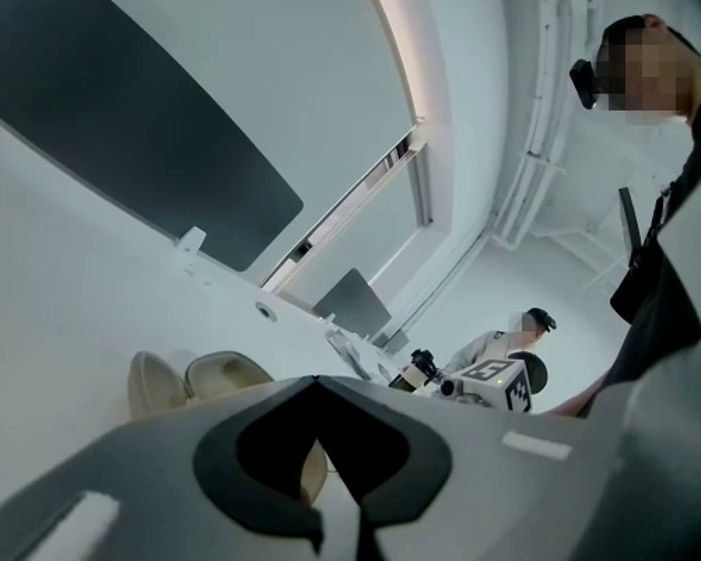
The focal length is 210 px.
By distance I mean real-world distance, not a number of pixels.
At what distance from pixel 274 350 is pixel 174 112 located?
450 mm

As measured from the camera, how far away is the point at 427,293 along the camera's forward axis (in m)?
2.245

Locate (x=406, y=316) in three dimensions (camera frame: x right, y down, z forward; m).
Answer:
(0.597, 0.385, 2.232)

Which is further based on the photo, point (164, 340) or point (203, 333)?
point (203, 333)

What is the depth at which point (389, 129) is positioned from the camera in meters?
0.775

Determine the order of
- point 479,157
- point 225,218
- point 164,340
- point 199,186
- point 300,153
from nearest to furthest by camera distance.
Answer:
point 164,340, point 199,186, point 225,218, point 300,153, point 479,157

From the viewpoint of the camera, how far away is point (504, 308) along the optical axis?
2.312m

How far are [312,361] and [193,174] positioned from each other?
0.462 m

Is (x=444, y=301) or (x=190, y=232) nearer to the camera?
(x=190, y=232)

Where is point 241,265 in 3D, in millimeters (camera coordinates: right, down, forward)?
(-262, -37, 467)

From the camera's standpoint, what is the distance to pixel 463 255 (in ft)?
8.111

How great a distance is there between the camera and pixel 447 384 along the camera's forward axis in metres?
0.238

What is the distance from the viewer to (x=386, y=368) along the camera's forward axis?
47.67 inches

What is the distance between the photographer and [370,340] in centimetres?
150.3

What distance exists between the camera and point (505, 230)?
2.343m

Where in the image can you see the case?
[192, 378]

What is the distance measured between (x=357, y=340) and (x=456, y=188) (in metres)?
1.075

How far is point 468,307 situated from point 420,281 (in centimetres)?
114.9
